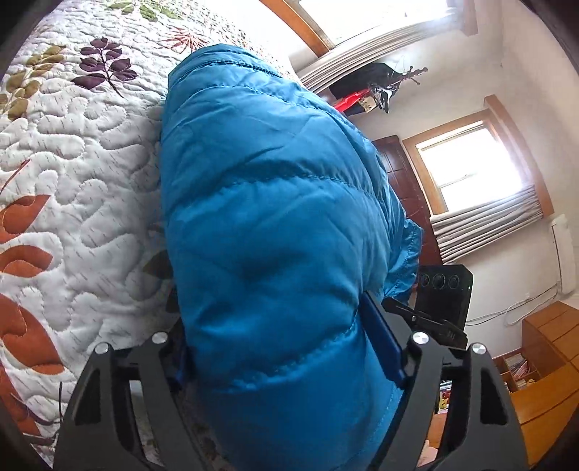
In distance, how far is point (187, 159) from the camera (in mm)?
86

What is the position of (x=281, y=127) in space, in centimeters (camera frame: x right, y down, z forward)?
(-0.4, -5.0, 9.3)

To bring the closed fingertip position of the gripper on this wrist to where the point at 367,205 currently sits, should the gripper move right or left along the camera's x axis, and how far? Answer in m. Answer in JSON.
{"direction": "right", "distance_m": 0.041}

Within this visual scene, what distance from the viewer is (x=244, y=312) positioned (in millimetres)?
76

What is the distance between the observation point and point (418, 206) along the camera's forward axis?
209.3 centimetres

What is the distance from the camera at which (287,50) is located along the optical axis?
57.52 inches

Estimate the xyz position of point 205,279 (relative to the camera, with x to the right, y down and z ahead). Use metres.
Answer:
(-0.032, 0.015, 0.078)

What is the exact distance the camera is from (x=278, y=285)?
79mm

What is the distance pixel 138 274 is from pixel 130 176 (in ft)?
0.198

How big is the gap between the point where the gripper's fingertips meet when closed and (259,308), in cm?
5.6

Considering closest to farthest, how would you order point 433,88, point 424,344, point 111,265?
1. point 424,344
2. point 111,265
3. point 433,88

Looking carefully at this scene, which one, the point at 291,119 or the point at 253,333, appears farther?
the point at 291,119

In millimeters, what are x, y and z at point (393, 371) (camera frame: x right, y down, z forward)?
(39, 50, 66)

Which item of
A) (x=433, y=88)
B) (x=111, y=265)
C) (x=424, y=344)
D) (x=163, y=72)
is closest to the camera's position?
(x=424, y=344)

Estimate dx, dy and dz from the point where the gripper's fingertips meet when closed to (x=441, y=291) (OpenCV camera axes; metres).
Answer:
(0.192, 0.032, 0.100)

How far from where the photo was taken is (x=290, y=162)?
8.7 cm

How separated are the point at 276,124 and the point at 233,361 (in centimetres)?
10.1

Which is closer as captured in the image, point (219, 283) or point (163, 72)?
point (219, 283)

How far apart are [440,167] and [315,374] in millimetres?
2863

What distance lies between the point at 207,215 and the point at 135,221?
0.064 meters

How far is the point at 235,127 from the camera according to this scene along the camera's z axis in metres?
0.086

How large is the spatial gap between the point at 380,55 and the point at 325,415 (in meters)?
2.464

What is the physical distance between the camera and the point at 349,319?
0.090m

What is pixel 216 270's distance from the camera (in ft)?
0.255

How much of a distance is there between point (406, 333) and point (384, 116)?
2.902 metres

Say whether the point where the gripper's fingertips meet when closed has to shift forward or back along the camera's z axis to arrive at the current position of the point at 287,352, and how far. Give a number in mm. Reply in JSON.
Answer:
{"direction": "back", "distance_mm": 56}

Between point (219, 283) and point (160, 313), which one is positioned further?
point (160, 313)
